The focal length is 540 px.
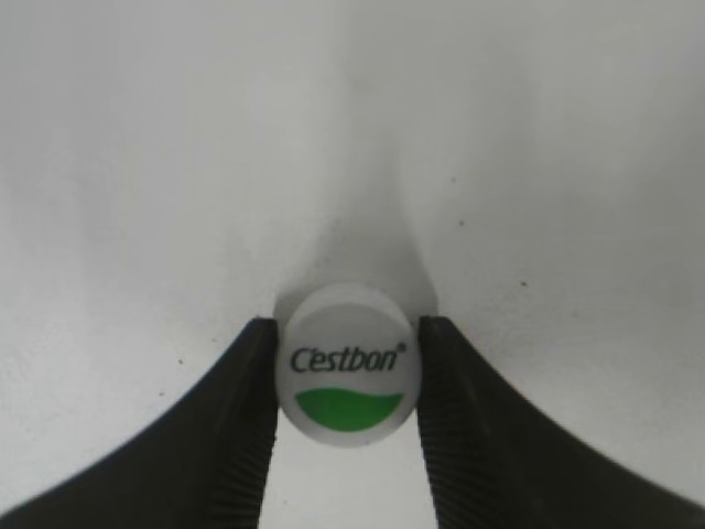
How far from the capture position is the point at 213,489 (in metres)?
0.07

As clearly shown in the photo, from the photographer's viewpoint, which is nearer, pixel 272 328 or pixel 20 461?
pixel 272 328

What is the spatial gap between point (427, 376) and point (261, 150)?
6.4 cm

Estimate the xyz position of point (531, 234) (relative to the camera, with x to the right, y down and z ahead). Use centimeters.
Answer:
(4.2, -0.2, 12.8)

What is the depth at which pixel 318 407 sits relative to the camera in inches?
4.24

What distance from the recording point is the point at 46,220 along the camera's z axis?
0.448 ft

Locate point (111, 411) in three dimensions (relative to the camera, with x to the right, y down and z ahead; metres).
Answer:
(-0.067, 0.046, 0.149)

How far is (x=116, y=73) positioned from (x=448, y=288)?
9.3 cm

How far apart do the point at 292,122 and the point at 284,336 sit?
1.94 inches

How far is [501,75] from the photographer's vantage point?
0.12 metres

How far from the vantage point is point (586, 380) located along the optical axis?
13.7cm

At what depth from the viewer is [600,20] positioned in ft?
0.38

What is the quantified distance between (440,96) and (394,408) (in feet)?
0.22

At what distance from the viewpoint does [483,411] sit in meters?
0.08

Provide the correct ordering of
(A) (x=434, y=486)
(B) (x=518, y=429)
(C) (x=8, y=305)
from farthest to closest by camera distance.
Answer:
(C) (x=8, y=305) > (A) (x=434, y=486) > (B) (x=518, y=429)

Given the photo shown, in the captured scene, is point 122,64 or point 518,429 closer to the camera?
point 518,429

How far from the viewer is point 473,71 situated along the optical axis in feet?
0.39

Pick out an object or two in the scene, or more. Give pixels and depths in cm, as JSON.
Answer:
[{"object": "white cap", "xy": [349, 363], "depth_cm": 10.7}]
